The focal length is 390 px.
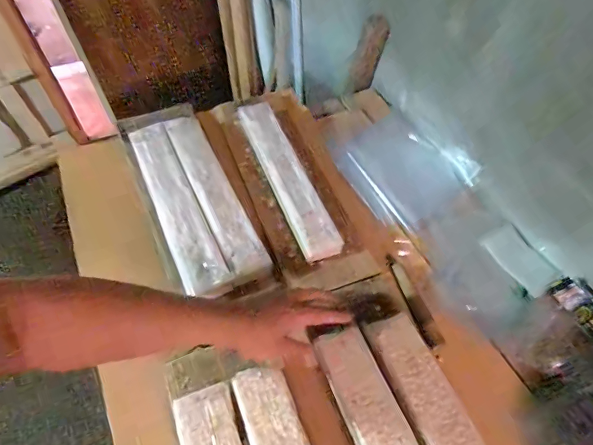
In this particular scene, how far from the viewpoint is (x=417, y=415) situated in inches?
19.29

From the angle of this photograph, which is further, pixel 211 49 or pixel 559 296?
pixel 211 49

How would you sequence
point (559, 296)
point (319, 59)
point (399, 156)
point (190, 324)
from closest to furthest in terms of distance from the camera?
point (190, 324) → point (559, 296) → point (399, 156) → point (319, 59)

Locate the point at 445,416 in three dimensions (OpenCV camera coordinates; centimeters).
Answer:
(18.4, 24.0, 49.1)

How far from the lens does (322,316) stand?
0.52 metres

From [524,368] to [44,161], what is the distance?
1795 mm

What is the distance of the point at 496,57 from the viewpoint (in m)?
0.69

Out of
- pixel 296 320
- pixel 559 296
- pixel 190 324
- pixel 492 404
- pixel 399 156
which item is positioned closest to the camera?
pixel 190 324

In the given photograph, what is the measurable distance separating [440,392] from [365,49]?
0.75 metres

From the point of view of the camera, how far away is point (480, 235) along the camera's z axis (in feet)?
2.42

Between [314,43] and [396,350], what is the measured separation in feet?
3.30

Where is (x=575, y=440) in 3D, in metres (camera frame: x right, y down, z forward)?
(0.368, 0.288, 0.525)

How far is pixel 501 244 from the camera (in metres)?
0.71

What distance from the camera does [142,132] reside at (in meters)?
0.74

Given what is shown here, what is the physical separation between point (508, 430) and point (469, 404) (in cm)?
5.6

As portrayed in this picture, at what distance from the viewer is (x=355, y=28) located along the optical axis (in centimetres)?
116.6

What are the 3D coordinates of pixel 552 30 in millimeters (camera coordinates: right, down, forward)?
(390, -292, 593)

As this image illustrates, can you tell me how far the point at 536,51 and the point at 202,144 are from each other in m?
0.57

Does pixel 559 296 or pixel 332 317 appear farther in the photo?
pixel 559 296

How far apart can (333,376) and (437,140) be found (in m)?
0.54

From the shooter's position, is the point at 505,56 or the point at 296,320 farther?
the point at 505,56

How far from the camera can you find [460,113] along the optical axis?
0.78 meters

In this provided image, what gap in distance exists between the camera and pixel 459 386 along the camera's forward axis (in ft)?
1.95
